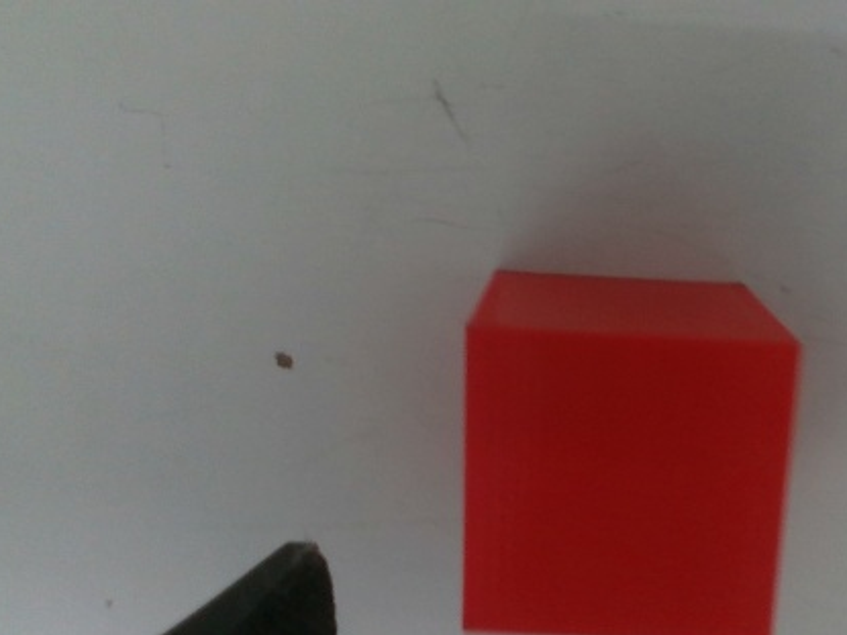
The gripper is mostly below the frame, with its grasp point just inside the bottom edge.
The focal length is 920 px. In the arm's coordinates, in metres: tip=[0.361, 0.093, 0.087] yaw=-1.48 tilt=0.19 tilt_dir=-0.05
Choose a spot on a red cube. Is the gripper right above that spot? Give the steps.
Red cube: at (631, 374)
Where the gripper would land: (598, 560)
Error right in the image ≈ 0.005 m
Error up in the image ≈ 0.029 m
Image right, in the arm's axes = (cos(yaw), sin(yaw)) = (cos(-1.48), sin(-1.48)) = (0.091, -0.996)
Image up, in the arm's axes = (-sin(yaw), cos(yaw)) = (0.996, 0.091)
Move = error right × image right + error up × image up = 0.005 × (0.091, -0.996) + 0.029 × (0.996, 0.091) = (0.029, -0.002) m
New position = tip + move = (0.361, 0.093) + (0.029, -0.002) = (0.390, 0.091) m
Distance to move = √(0.029² + (-0.002)²) = 0.029 m
Lined up (within 0.02 m)? 0.029 ≥ 0.02, so no
